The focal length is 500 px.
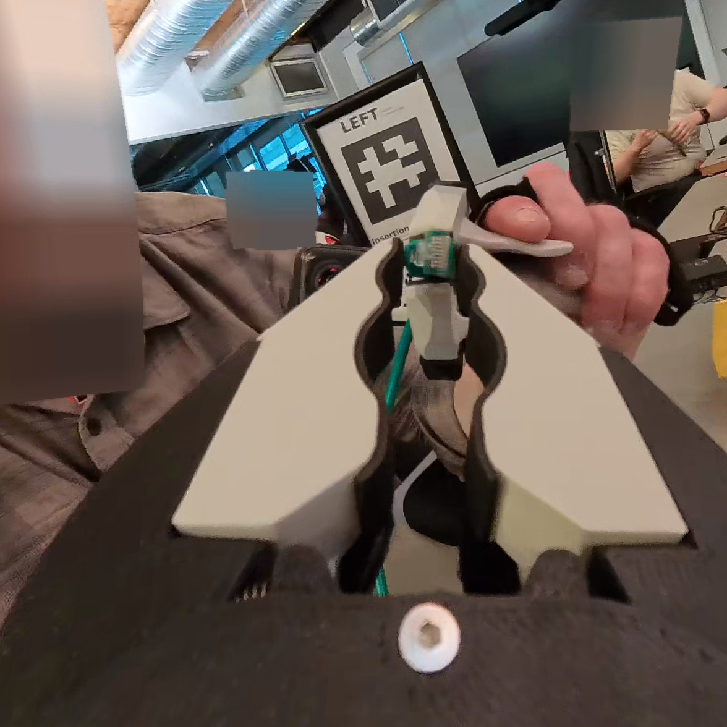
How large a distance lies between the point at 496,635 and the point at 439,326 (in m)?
0.114

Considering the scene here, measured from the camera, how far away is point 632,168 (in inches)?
81.20

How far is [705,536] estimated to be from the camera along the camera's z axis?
6.2 centimetres

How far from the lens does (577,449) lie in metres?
0.073

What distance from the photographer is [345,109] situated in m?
0.851

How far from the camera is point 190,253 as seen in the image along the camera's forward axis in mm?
460

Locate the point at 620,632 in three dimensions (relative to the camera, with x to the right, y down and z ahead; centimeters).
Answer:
(2.6, 2.7, 5.1)

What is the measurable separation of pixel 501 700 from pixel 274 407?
51 mm

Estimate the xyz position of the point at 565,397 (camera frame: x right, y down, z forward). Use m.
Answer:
(0.034, 0.005, 0.081)

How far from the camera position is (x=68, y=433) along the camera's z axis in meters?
0.389

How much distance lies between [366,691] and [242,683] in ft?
0.038

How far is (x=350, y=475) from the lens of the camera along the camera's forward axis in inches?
2.88

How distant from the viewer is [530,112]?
3515mm

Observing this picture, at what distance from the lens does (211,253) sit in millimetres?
472

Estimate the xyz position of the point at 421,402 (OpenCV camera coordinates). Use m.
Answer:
(0.053, 0.030, 0.441)
